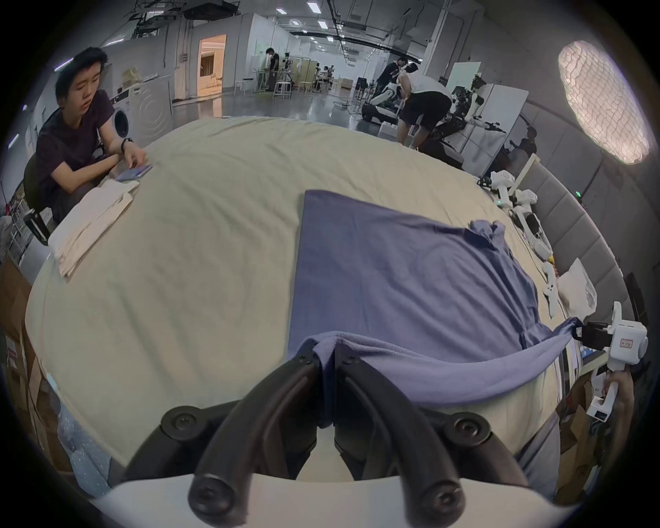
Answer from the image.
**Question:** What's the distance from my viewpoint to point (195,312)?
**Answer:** It's 19.6 cm away.

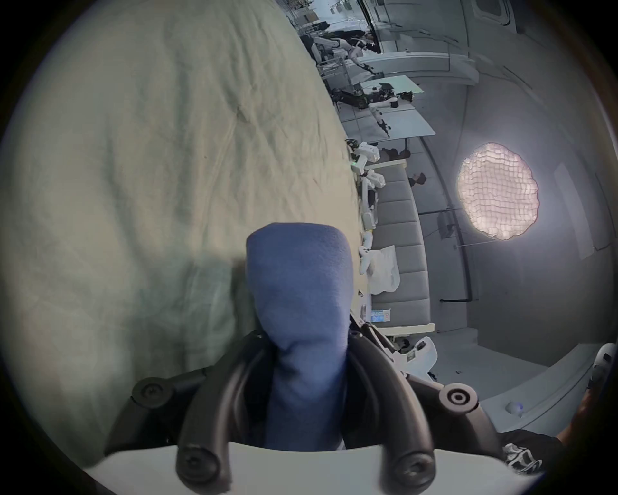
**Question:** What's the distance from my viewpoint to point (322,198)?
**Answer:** It's 31.8 cm away.

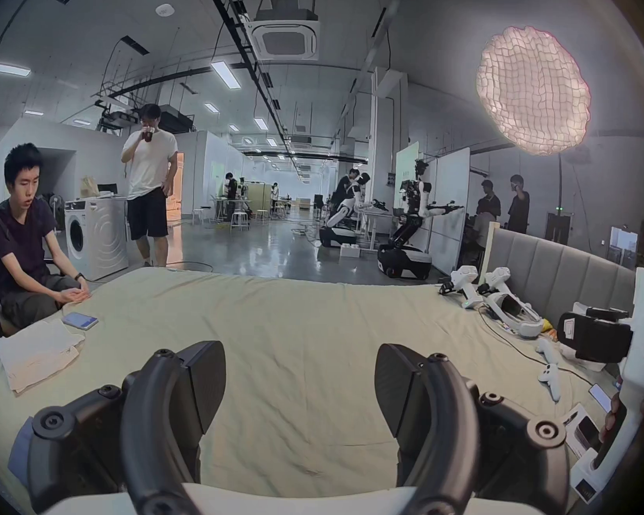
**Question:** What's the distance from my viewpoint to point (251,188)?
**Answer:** It's 620.6 cm away.

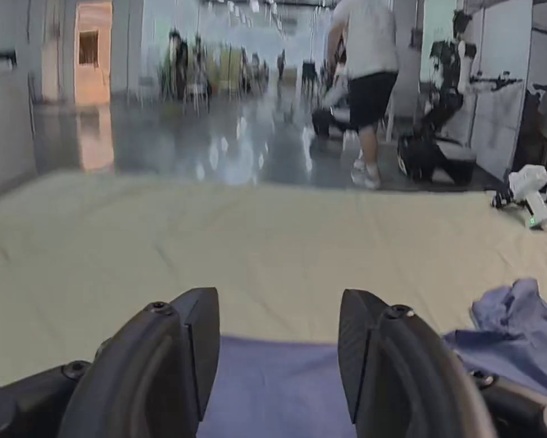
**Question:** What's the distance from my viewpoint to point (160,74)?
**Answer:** It's 586.0 cm away.

